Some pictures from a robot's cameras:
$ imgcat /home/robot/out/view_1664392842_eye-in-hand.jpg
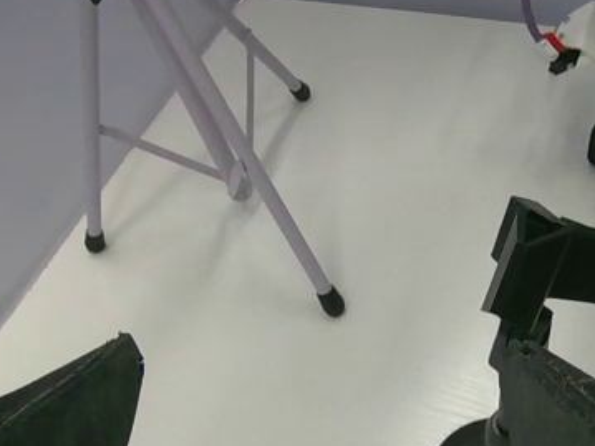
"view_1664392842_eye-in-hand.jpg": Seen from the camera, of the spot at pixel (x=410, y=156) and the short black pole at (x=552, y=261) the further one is the spot at pixel (x=410, y=156).
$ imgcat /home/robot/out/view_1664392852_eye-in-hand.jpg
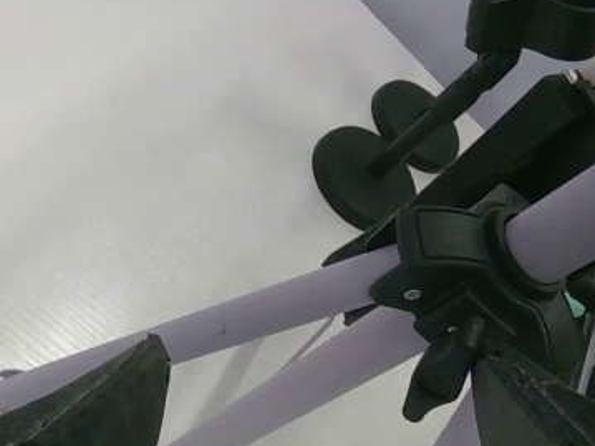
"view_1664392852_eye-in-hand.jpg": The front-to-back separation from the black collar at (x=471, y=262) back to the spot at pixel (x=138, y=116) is thirty-six centimetres.
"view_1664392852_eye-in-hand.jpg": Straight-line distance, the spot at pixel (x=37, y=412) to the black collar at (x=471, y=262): ten centimetres.
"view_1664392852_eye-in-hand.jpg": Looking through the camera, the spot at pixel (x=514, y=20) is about forty-four centimetres away.
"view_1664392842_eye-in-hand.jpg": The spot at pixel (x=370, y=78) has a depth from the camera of seventy-five centimetres.
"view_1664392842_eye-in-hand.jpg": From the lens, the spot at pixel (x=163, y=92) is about eighty-one centimetres away.
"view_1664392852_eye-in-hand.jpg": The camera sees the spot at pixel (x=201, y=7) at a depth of sixty-one centimetres.
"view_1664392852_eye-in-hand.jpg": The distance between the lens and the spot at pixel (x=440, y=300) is sixteen centimetres.
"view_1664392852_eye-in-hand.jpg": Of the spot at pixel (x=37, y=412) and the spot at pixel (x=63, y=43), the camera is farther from the spot at pixel (x=63, y=43).
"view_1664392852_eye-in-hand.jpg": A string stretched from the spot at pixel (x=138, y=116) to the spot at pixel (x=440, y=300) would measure forty centimetres.
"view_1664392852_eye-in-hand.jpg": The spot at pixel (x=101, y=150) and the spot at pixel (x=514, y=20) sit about thirty centimetres from each other.
